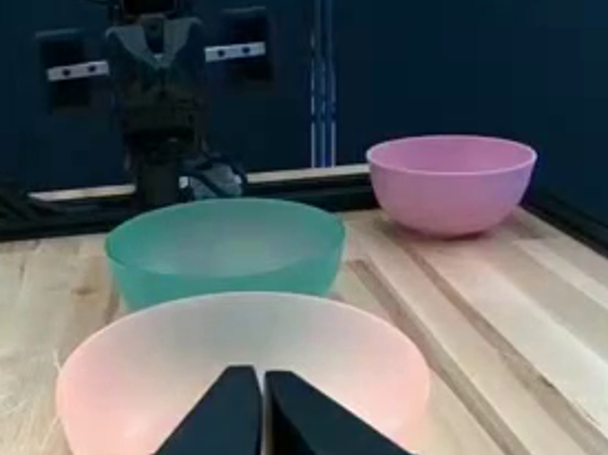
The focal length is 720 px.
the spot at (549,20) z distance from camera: 5.6 feet.
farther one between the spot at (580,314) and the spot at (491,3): The spot at (491,3).
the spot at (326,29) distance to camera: 5.3 feet.
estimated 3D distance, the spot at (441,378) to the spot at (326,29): 4.2 feet.
